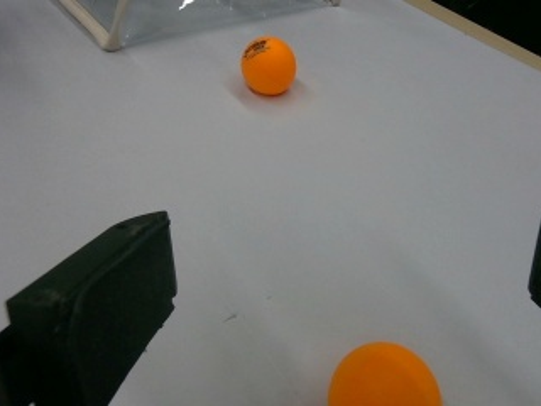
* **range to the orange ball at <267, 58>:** 9.8 in
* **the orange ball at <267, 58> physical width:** 1.5 in
